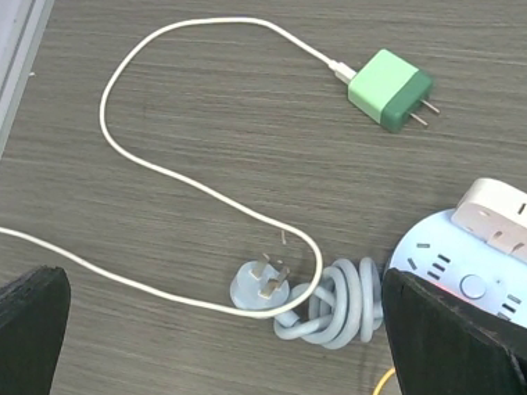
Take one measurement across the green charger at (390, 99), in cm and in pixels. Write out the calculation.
Physical span ≈ 4.5 cm
Edge pixels: (373, 120), (417, 68)
Span in the image = √((417 - 373)² + (120 - 68)²) = 68 px
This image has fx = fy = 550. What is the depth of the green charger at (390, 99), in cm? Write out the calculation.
Depth = focal length · physical span / span in the image = 550 · 4.5 / 68 = 36.4 cm
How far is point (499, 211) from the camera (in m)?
0.277
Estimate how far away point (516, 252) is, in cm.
30.9
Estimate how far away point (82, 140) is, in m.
0.435
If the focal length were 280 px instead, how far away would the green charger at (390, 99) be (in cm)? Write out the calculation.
Depth = focal length · physical span / span in the image = 280 · 4.5 / 68 = 18.5 cm
